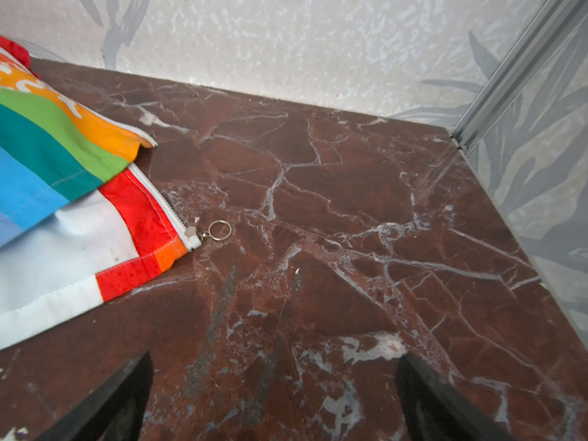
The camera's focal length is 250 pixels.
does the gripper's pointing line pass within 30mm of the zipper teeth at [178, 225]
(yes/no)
No.
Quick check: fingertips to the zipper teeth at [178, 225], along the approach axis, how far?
134mm.
